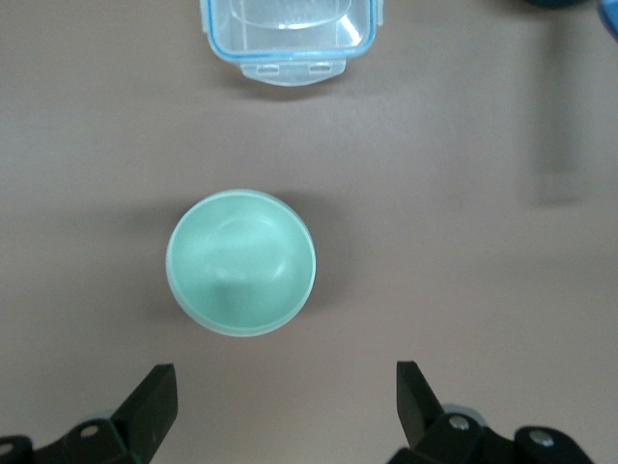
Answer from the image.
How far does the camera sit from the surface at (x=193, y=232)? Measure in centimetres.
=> 35.5 cm
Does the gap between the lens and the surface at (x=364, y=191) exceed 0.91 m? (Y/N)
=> N
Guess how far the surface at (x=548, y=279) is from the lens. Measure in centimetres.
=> 38.4 cm
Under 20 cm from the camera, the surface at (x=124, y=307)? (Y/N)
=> N
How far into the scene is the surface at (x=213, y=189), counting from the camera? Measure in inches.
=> 14.2 in
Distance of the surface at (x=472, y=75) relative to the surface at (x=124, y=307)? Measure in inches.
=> 16.1 in
